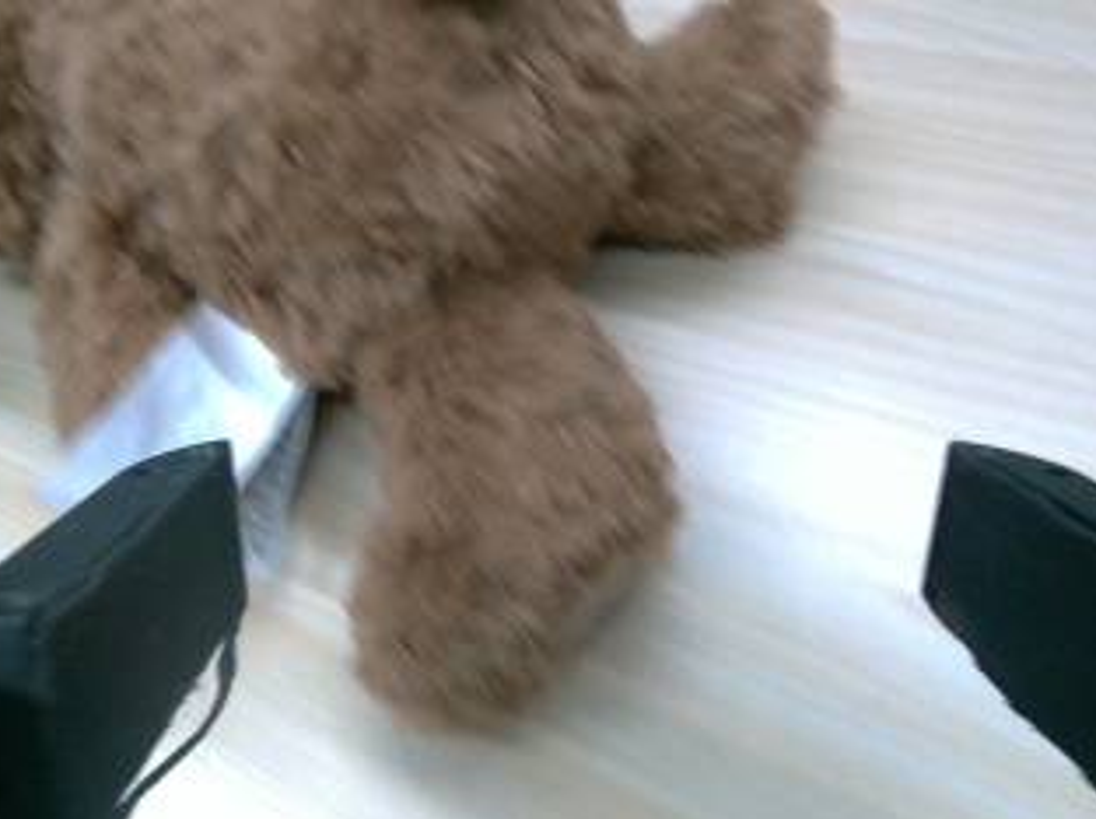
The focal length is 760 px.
- Tell me the width of the leg at pixel [519, 530] in the real world.
A) 3.0 centimeters
B) 2.1 centimeters
C) 4.4 centimeters
D) 6.4 centimeters
- D
- Give the true size of the leg at pixel [519, 530] along its longest axis.
A) 19.4 centimeters
B) 38.2 centimeters
C) 9.8 centimeters
- C
- the leg at pixel [519, 530] vs the white tag at pixel [211, 393], which is further away
A) the white tag
B) the leg
- A
